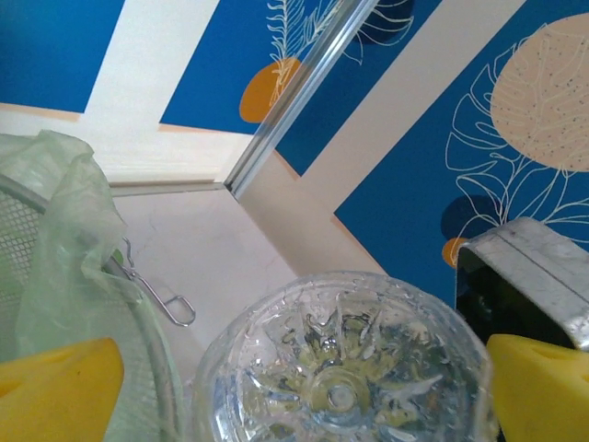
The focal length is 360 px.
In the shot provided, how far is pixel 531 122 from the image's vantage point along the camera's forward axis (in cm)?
57.3

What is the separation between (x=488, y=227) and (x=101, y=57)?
64.7cm

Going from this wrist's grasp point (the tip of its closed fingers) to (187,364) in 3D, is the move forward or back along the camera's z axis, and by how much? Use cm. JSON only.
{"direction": "forward", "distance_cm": 38.3}

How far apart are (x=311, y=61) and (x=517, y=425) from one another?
0.753 metres

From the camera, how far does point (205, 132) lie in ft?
2.315

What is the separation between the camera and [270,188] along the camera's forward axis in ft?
2.833

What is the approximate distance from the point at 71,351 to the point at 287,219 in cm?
76.4

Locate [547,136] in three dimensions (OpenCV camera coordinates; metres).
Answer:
(0.398, -0.132, 0.565)

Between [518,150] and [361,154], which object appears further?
[361,154]

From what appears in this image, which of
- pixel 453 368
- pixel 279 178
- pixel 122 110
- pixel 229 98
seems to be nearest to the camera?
pixel 453 368

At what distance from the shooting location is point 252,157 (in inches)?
33.36

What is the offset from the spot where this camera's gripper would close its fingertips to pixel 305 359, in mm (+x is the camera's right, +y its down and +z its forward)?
(2, 19, 46)

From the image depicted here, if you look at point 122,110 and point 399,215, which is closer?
point 122,110

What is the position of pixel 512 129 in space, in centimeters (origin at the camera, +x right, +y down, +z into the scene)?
(35.6, -14.9, 58.8)

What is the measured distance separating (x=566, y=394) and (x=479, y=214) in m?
0.629

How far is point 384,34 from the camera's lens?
0.680m

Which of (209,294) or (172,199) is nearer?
(209,294)

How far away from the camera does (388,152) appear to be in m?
0.703

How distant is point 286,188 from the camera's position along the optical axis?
837 mm

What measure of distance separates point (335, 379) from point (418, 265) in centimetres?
60.2

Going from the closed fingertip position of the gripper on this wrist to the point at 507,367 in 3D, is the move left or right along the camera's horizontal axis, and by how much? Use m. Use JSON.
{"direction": "right", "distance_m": 0.047}

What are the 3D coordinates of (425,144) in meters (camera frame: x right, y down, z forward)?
(0.241, -0.141, 0.665)

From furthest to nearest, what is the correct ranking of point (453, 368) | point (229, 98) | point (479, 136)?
point (229, 98) > point (479, 136) > point (453, 368)

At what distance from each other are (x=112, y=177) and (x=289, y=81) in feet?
1.302

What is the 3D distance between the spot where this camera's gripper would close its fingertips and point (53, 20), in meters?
0.483

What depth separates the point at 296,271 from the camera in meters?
0.846

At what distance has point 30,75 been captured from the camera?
0.425 m
